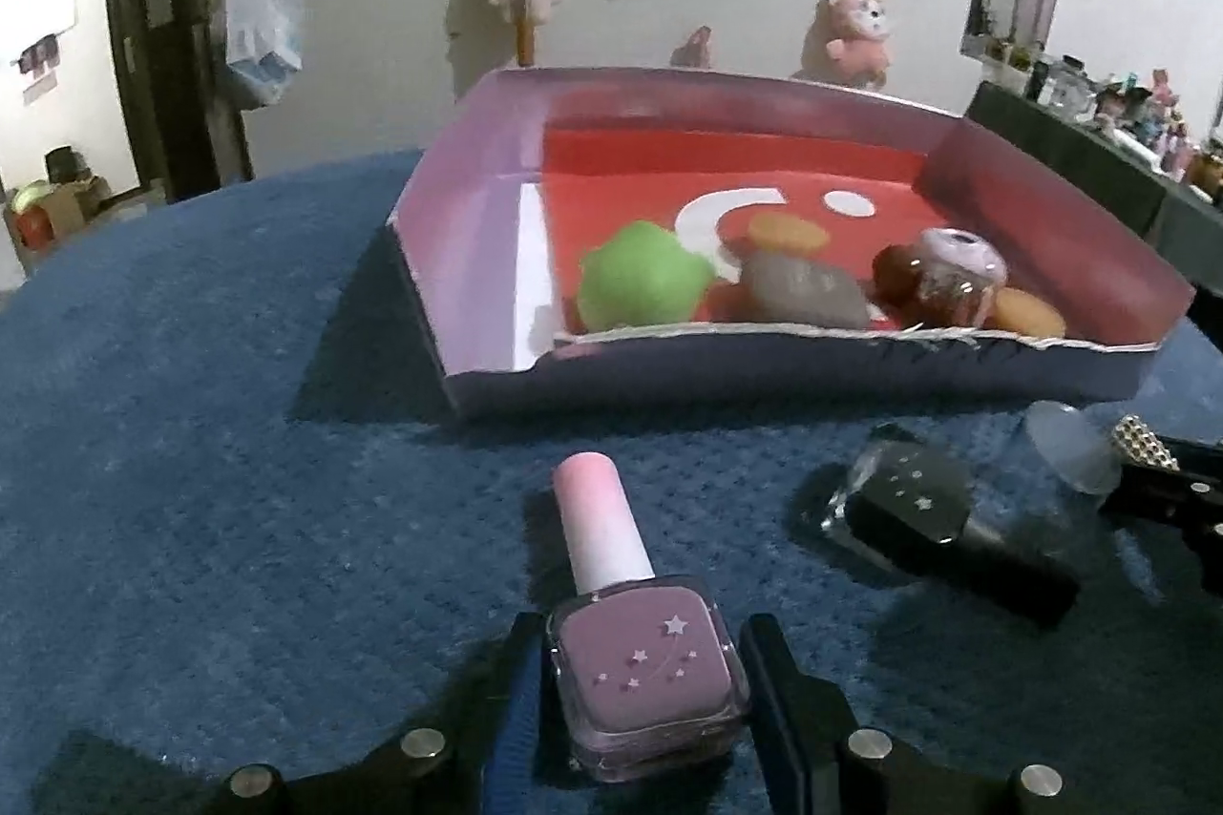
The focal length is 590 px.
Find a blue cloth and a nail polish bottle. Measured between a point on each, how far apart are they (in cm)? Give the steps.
Blue cloth: pixel (194, 528), depth ≈ 14.1 cm
Nail polish bottle: pixel (649, 674), depth ≈ 10.4 cm
Difference across the image ≈ 13.9 cm
Depth difference = 14.1 − 10.4 = 3.7 cm
Total distance = √(difference across the image² + depth difference²) = √(13.9² + 3.7²) = 14.4 cm
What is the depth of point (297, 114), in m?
1.00
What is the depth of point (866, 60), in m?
1.01
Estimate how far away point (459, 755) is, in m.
0.07
